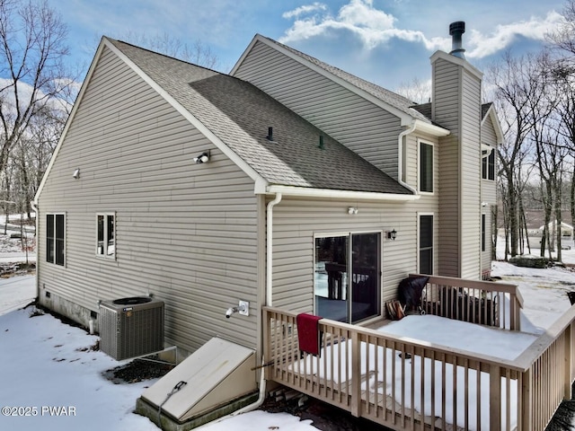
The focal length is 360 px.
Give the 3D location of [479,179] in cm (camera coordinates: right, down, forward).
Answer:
(531, -101, 995)

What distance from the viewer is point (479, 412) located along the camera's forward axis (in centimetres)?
320

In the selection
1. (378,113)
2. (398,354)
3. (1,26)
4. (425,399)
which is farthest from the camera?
(1,26)

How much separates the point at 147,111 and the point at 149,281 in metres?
3.21

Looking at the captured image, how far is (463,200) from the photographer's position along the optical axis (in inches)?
353

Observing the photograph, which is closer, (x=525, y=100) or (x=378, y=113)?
(x=378, y=113)

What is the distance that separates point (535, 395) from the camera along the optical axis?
3484 millimetres

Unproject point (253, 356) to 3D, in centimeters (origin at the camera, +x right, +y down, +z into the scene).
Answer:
(-44, 187, 474)

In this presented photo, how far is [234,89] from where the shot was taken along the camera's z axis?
900cm

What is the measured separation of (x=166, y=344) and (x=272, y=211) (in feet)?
10.9

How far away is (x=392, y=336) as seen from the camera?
3770mm

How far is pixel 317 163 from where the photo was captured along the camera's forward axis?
6398 mm

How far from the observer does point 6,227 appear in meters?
26.0

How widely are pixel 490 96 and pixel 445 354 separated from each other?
926 inches

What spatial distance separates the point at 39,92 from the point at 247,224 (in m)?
19.3

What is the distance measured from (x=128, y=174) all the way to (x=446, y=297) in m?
6.92

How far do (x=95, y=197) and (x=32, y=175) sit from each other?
67.8 feet

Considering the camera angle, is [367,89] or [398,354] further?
[367,89]

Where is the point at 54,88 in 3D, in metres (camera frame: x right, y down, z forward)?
(-12.14, -6.62, 18.70)

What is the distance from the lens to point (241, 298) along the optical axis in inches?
198

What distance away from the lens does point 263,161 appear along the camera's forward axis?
527cm

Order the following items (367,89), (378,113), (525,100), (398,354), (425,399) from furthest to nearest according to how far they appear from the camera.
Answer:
(525,100) > (367,89) > (378,113) > (398,354) > (425,399)

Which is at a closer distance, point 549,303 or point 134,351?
point 134,351
